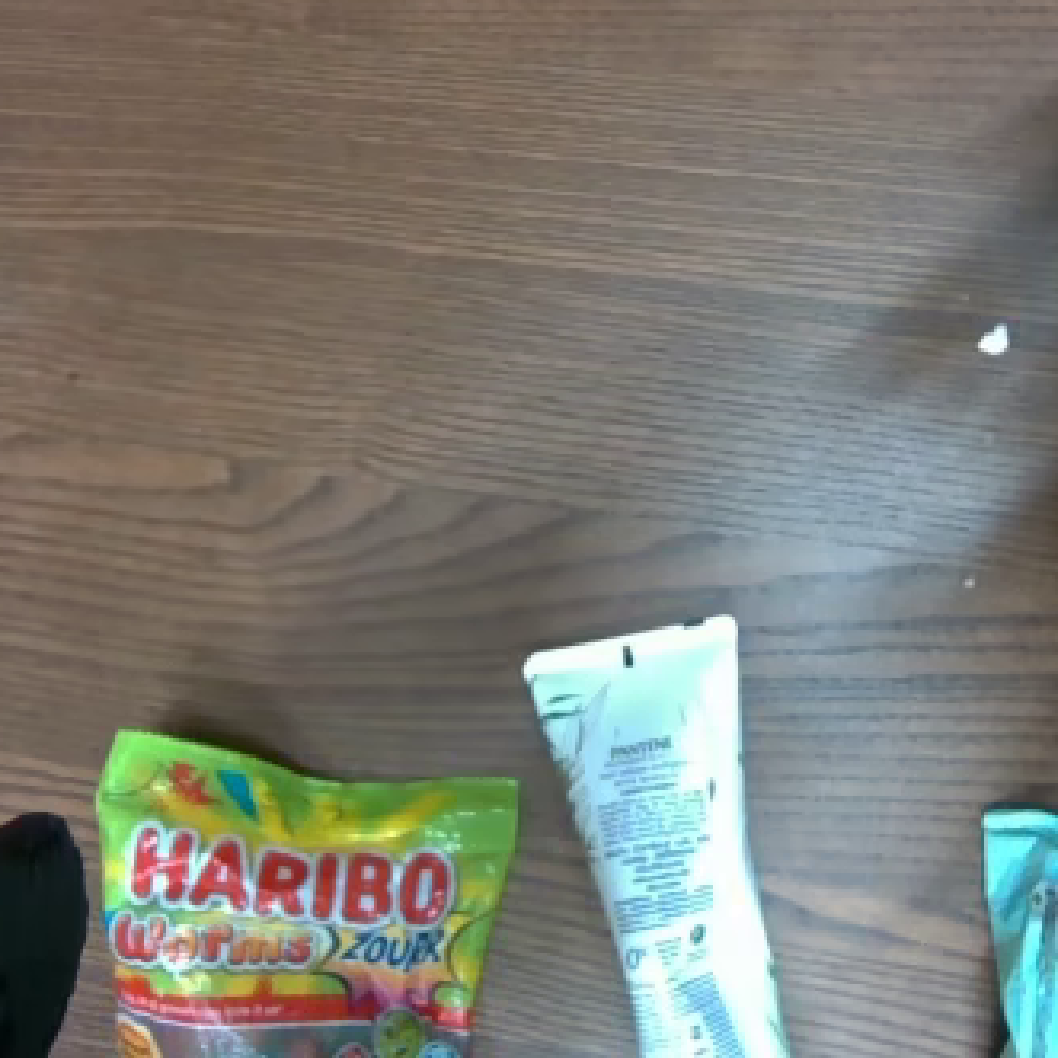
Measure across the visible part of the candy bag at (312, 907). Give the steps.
True span ≈ 12.9 cm
Edge pixels: (107, 907), (497, 907)
Span in the image = 497 − 107 = 390 px
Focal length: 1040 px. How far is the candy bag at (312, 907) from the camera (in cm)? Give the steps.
Depth = focal length × true span / span in the image = 1040 × 12.9 / 390 = 34.4 cm
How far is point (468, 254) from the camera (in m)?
0.40
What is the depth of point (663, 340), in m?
0.39
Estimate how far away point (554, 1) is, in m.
0.40
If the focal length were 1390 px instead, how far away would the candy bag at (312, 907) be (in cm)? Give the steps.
Depth = focal length × true span / span in the image = 1390 × 12.9 / 390 = 46.0 cm
